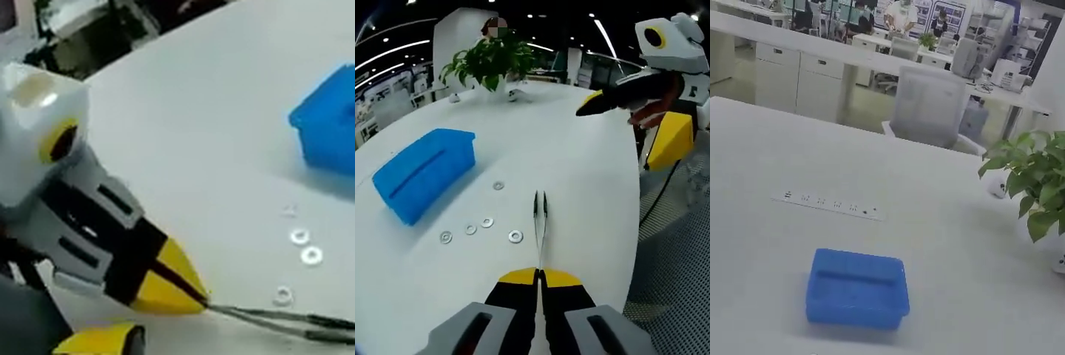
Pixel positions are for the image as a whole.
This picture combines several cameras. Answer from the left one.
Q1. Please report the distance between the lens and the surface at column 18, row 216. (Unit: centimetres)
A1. 19.6 centimetres or so.

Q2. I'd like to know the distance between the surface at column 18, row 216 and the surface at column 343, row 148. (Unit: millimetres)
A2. 251 millimetres or so.

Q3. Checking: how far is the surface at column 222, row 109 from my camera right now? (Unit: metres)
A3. 0.469 metres, roughly.

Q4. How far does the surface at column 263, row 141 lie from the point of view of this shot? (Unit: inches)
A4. I'd estimate 15.1 inches.

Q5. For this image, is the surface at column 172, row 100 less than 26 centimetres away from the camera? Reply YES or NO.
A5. NO.

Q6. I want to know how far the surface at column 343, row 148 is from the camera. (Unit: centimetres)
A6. It's 27.8 centimetres away.

